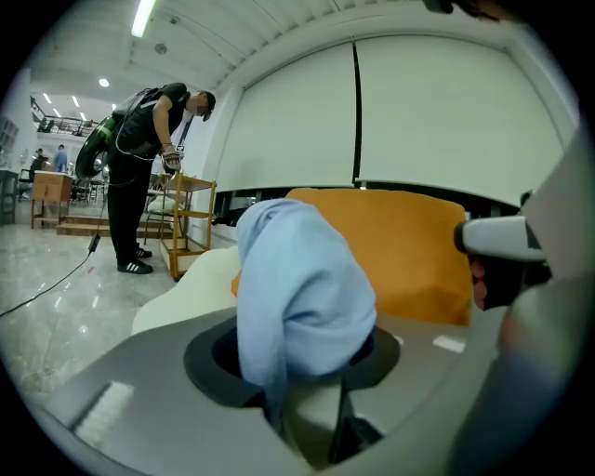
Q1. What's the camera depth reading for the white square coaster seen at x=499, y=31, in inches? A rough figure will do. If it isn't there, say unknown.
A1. unknown

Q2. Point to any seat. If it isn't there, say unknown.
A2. x=185, y=288

